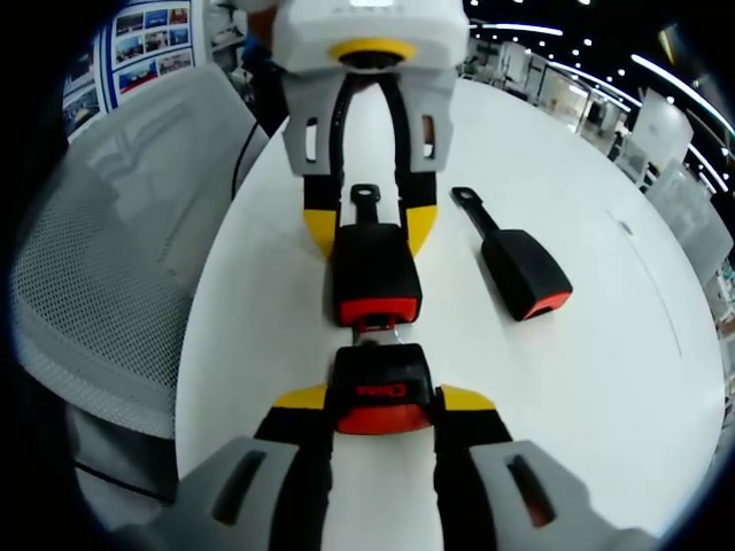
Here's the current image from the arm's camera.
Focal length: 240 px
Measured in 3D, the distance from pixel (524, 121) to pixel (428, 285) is 734 mm.
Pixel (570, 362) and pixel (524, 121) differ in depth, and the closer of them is pixel (570, 362).
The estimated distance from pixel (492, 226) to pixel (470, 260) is 46 mm.
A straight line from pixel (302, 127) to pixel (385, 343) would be 129 mm long.
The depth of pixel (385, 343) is 134 mm.
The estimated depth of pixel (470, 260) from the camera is 185 mm.
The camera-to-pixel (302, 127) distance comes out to 108 mm.
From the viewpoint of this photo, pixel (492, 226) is 199 mm away.
